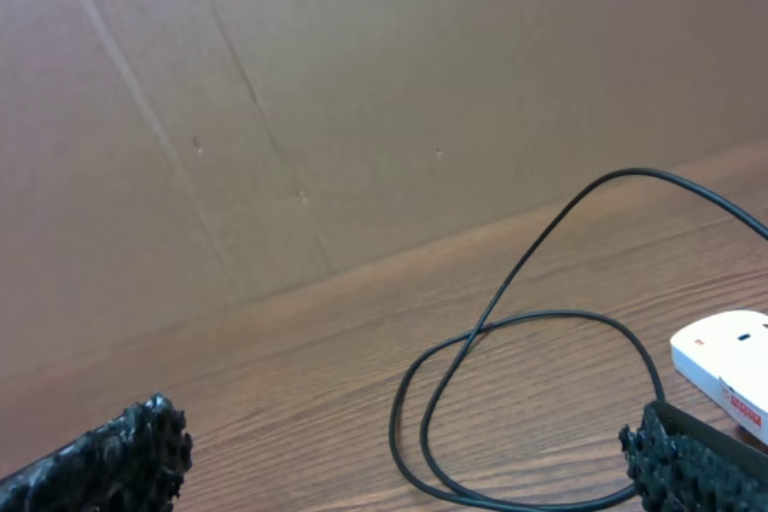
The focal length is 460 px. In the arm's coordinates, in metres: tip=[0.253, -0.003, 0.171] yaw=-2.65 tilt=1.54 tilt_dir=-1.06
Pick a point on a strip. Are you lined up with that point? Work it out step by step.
Strip: pixel (763, 377)
Where the gripper would land if it went straight down: below the picture
Error right in the picture ≈ 0.134 m
Error up in the picture ≈ 0.108 m
Picture right, in the arm's axes = (cos(yaw), sin(yaw)) = (cos(-2.65), sin(-2.65)) = (-0.882, -0.472)
Picture up, in the arm's axes = (-sin(yaw), cos(yaw)) = (0.472, -0.882)
Move = error right · picture right + error up · picture up = 0.134 · (-0.882, -0.472) + 0.108 · (0.472, -0.882) = (-0.067, -0.159) m
Goal = tip + move = (0.253, -0.003) + (-0.067, -0.159) = (0.186, -0.162) m
Length of the move = √((-0.067)² + (-0.159)²) = 0.173 m
Lined up (within 0.02 m)? 0.173 ≥ 0.02, so no
